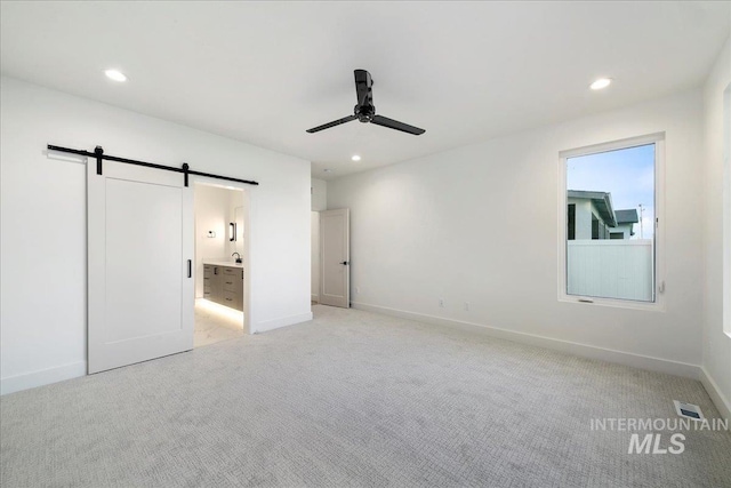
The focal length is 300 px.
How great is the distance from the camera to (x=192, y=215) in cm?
391

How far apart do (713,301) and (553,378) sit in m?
1.49

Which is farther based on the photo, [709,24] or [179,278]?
[179,278]

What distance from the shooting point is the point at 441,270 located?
505 centimetres

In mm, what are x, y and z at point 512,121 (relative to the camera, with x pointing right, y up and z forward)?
(1857, 1546, 3797)

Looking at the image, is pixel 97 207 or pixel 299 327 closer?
pixel 97 207

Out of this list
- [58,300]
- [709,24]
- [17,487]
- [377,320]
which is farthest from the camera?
[377,320]

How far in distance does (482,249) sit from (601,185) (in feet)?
5.35

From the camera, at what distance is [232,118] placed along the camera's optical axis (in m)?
3.64

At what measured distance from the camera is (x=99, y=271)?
318 centimetres

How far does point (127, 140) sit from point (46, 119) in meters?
0.63

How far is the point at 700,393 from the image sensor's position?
2.69m

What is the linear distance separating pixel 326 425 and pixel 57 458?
66.2 inches

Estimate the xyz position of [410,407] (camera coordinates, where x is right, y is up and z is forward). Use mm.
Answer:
(376, -1363, 2504)

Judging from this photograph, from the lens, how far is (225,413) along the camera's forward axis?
241cm

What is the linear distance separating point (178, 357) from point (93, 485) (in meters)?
2.08

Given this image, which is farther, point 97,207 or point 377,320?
point 377,320

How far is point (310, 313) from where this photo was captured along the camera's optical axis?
5383 millimetres

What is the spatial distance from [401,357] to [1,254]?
13.2ft

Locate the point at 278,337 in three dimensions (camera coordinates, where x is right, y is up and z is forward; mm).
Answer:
(-1270, -1362, 4363)

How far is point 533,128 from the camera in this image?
4.02 m

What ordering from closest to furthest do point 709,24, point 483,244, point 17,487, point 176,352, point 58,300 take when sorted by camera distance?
point 17,487 → point 709,24 → point 58,300 → point 176,352 → point 483,244

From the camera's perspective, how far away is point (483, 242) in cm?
455
